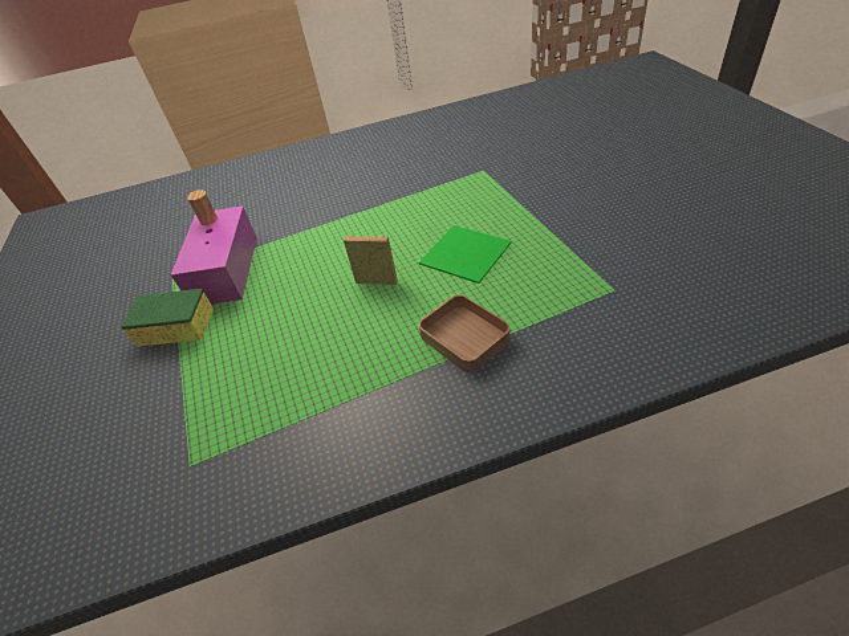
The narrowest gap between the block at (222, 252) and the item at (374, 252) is 16 cm.
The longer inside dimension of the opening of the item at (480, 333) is 9 cm.
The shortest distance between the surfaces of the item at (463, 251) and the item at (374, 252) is 4 cm.
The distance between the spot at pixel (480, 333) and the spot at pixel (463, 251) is 16 cm.
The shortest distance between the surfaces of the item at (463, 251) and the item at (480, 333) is 5 cm.
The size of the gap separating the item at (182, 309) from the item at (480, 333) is 29 cm.
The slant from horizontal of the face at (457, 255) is 0°.
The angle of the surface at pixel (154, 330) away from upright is 2°.
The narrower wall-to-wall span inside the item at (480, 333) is 7 cm.
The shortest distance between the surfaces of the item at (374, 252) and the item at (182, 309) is 20 cm.
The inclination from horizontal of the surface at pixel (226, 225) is 0°.
